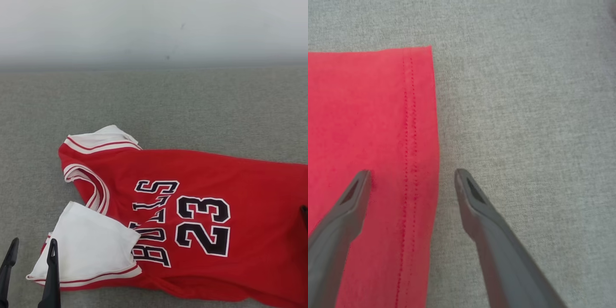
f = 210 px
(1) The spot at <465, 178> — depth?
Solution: 10.2 cm
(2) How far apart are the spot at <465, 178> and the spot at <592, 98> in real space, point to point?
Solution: 11.1 cm
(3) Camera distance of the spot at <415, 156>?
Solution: 12.3 cm
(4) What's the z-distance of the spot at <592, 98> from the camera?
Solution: 15.7 cm
